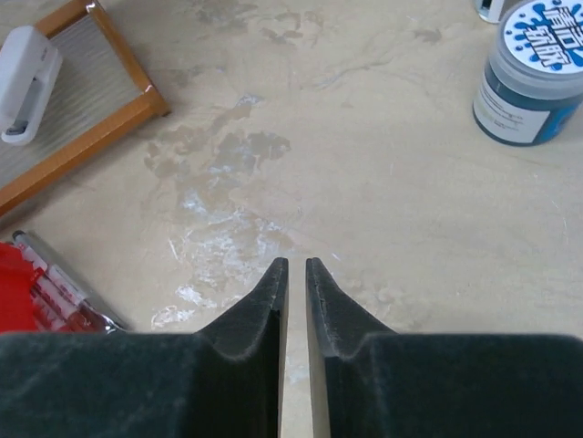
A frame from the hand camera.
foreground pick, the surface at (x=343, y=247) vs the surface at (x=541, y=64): surface at (x=541, y=64)
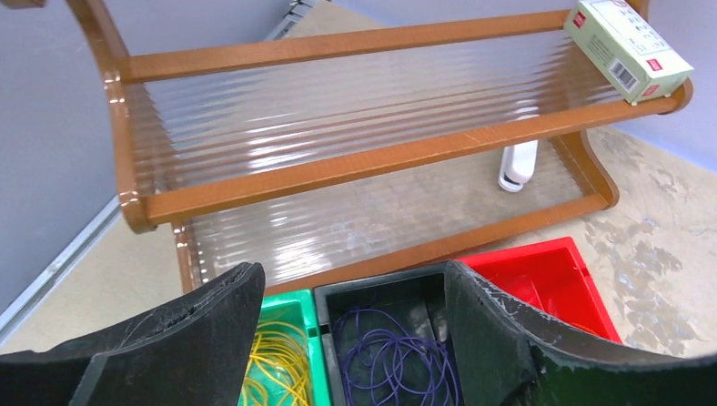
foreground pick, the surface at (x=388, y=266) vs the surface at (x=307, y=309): surface at (x=307, y=309)
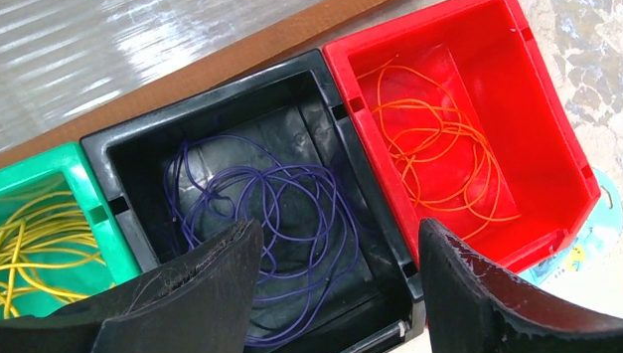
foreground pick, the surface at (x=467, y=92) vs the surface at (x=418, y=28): surface at (x=418, y=28)
